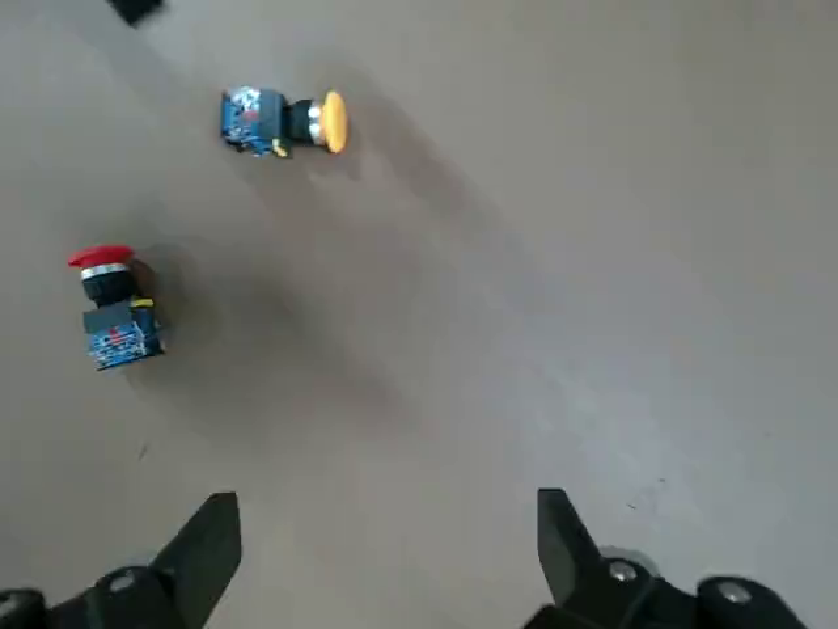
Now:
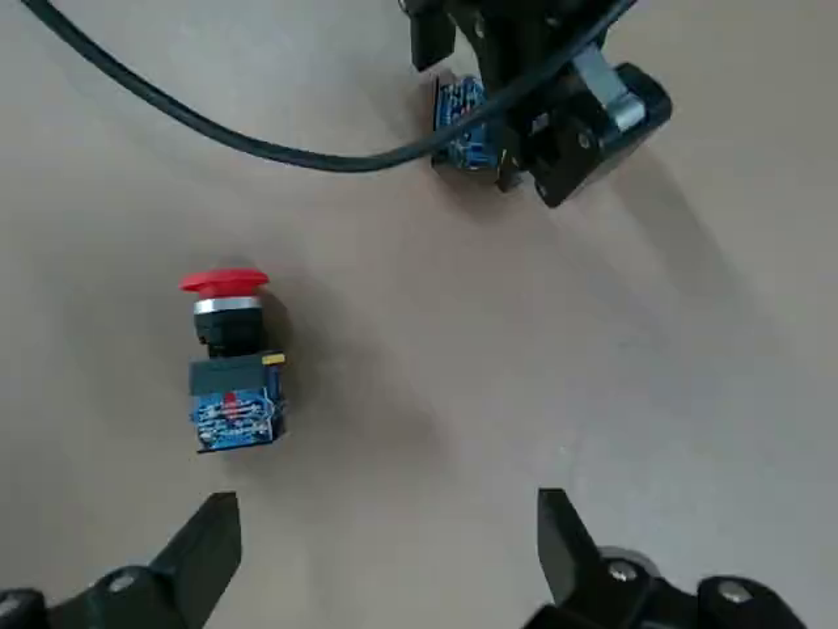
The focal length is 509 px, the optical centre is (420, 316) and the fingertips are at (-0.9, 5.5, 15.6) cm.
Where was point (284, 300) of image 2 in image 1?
[147, 261]
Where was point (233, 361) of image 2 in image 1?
[112, 307]
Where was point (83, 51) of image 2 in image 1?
out of view
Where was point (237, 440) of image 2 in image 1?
[122, 358]
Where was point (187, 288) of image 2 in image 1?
[73, 264]
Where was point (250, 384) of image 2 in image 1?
[126, 321]
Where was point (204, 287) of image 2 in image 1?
[84, 260]
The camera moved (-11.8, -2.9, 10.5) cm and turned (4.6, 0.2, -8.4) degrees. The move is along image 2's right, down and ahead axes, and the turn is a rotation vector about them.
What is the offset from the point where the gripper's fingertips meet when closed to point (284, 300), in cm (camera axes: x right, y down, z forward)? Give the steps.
Same point in image 1: (147, 261)
Lens distortion: small
With the camera's turn undone = (147, 261) rotated by (-4.6, -0.2, 8.4) degrees = (155, 263)
Disparity in x = 155 - 284 = -129 px
Pixels from centre = 155 - 420 = -265 px
Depth = (focal length * move right - pixels from centre * move ahead) / disparity = (509 * (-11.8) - (-265) * 10.5) / (-129) = (-6006.2 - (-2782.5)) / (-129) = -3223.7 / (-129) = 25.0 cm
Right of the camera = (x - centre x) * depth / focal length = (284 - 420) * 25.0 / 509 = -6.7 cm
Down from the camera = (y - centre y) * depth / focal length = (300 - 316) * 25.0 / 509 = -0.8 cm
From the fingertips = (right, down, depth) - fingertips = (-6.7, -0.8, 25.0) - (-0.9, 5.5, 15.6) = (-5.8, -6.3, 9.4) cm
Would the fingertips close on that exact spot? no
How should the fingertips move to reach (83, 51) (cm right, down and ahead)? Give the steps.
Same point in image 1: out of view, so can't triangulate
Estimated depth ~ 25.0 cm
Right of the camera ~ -16.8 cm
Down from the camera ~ -13.2 cm
From the fingertips = (right, down, depth) - fingertips = (-16.8, -13.2, 25.0) - (-0.9, 5.5, 15.6) = (-15.9, -18.7, 9.4) cm
Would the fingertips close on that exact spot? no
